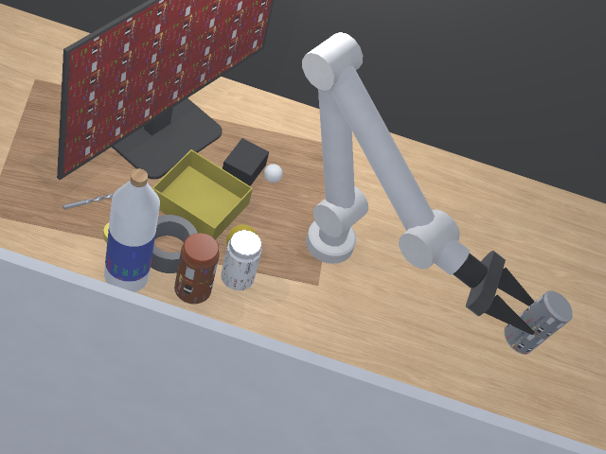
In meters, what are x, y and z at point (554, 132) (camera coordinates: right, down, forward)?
(0.575, -0.216, 3.033)

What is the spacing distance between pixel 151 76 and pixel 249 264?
1.394 ft

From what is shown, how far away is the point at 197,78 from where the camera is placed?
9.115 feet

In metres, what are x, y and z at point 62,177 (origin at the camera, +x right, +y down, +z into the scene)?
(-0.475, -0.098, 2.611)

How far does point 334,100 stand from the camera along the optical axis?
2.432 metres

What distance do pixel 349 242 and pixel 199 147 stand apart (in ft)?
1.286

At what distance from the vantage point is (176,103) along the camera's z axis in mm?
2780

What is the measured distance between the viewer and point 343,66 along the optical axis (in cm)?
237.7

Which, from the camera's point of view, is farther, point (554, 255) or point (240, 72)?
point (240, 72)

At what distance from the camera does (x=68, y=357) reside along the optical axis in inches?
85.52

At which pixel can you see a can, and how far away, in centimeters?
(540, 322), 238.2 centimeters

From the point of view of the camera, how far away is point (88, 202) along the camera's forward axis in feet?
8.805

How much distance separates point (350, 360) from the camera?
8.446 feet

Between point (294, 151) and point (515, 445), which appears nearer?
point (515, 445)

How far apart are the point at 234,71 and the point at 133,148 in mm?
474

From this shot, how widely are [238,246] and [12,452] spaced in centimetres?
57.4

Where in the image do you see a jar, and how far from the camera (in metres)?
(197, 269), 2.488 metres

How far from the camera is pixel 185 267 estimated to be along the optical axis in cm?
250.1

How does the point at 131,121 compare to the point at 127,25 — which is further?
the point at 131,121
